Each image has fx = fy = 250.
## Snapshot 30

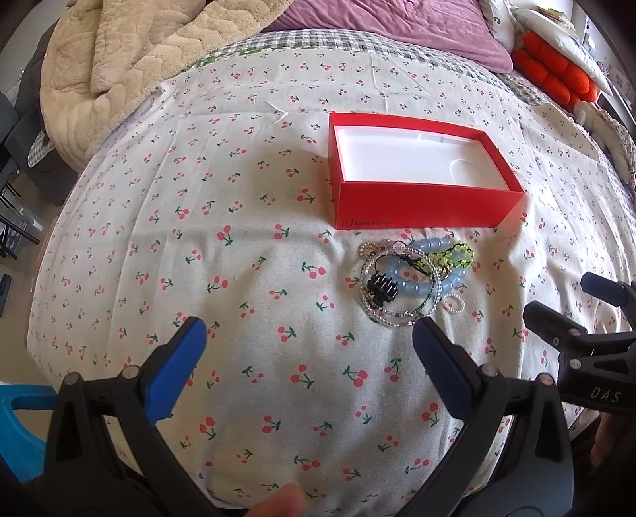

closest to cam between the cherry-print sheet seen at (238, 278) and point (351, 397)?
point (351, 397)
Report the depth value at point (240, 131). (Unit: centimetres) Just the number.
26.2
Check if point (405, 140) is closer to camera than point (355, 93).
Yes
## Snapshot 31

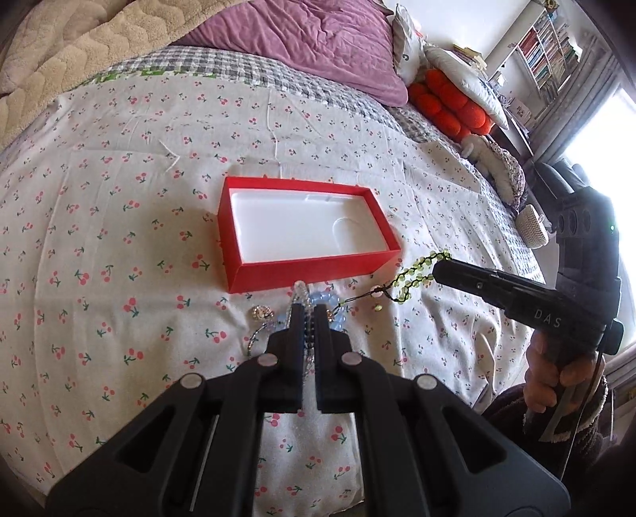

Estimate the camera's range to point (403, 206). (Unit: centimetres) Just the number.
41.9
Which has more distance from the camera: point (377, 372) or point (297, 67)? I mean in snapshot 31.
point (297, 67)
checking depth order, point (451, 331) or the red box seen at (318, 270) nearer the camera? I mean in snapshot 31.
red box seen at (318, 270)
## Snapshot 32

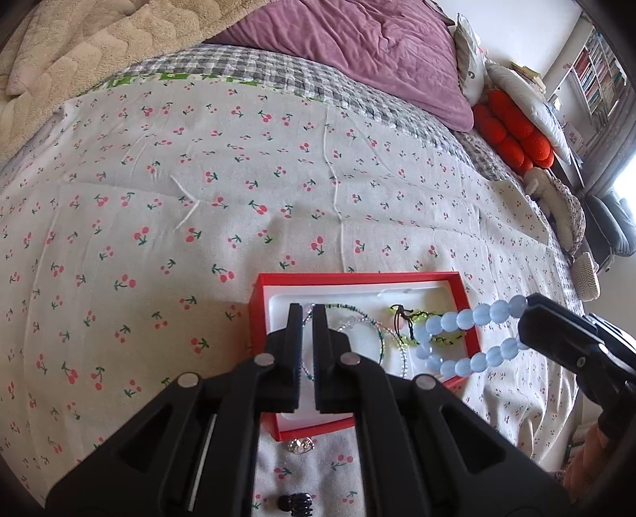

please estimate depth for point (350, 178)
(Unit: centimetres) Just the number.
26.8
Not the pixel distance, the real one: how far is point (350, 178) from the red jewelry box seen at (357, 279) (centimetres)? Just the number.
15.0
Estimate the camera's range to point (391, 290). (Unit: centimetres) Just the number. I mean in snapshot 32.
17.6
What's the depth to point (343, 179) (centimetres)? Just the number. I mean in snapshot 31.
36.8
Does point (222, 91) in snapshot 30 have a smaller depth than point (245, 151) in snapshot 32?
No
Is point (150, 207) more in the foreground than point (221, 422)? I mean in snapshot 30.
No
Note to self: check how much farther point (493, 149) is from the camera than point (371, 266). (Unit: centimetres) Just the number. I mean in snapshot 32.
41.2
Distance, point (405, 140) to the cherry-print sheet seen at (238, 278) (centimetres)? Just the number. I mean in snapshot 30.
19.5
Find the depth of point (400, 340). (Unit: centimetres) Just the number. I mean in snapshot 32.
16.2
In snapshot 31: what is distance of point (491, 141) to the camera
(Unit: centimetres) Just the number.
74.3
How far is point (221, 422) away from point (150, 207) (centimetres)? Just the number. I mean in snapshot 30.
22.1
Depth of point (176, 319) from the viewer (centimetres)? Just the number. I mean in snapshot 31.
17.5
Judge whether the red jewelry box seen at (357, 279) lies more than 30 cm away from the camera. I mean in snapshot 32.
No
